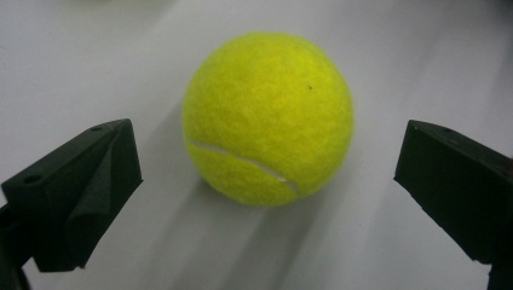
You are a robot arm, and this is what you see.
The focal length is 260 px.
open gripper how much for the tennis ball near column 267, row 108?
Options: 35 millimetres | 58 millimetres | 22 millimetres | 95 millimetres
58 millimetres
